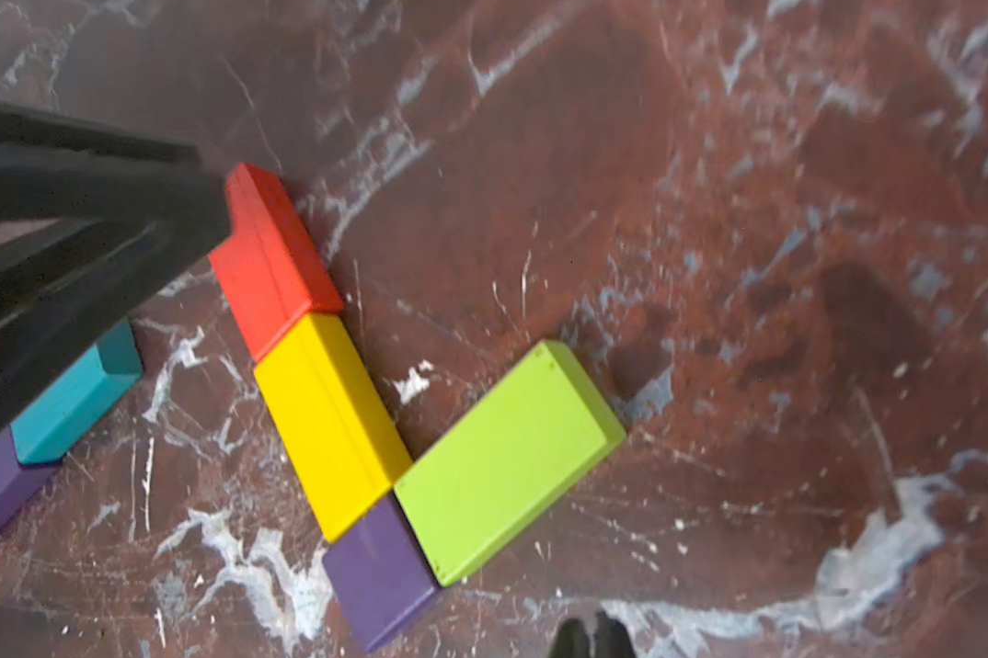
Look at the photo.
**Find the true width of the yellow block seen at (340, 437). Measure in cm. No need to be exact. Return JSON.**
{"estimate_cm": 3}

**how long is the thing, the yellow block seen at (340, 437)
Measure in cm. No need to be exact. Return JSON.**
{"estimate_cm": 6}

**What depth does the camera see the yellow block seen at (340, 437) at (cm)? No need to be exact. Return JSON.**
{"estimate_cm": 18}

